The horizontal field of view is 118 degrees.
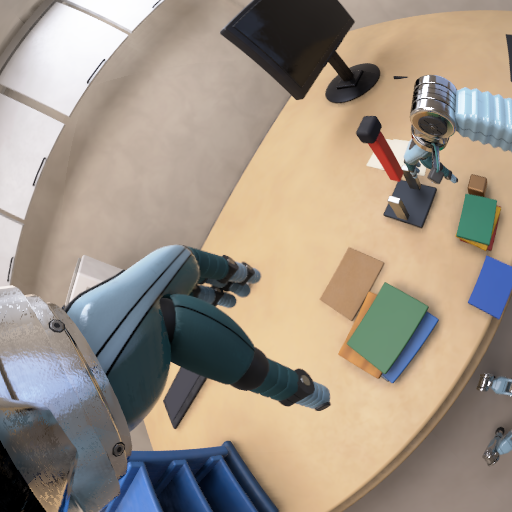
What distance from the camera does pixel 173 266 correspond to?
3.80 inches

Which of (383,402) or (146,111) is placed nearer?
(383,402)

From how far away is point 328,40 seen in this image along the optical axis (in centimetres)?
77.0

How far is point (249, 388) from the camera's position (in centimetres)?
8.7

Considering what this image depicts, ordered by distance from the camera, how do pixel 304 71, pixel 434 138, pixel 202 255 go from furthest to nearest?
pixel 304 71 → pixel 434 138 → pixel 202 255

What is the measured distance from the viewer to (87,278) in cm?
158.6

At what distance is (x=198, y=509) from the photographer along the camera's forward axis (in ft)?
1.412

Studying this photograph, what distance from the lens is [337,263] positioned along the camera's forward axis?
2.373 feet

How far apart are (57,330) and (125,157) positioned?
273.6 cm

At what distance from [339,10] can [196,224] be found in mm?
2570

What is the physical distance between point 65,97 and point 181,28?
1550 mm

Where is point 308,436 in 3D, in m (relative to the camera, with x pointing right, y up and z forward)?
(0.147, -0.507, 0.562)

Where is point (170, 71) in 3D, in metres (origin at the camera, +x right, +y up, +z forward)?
(-0.920, 1.986, 2.062)

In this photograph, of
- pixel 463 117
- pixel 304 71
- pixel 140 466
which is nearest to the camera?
pixel 463 117

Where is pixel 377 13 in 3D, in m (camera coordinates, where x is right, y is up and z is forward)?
(1.175, 2.344, 1.377)

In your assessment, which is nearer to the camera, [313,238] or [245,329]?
[313,238]

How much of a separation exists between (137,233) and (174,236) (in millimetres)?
444

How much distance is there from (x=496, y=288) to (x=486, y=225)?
14.6 cm

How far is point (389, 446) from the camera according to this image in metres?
0.405

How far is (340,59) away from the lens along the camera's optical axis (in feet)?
2.760

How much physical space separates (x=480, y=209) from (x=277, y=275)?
683 mm

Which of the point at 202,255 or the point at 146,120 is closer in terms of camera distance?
the point at 202,255

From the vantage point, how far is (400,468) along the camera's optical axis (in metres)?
0.760
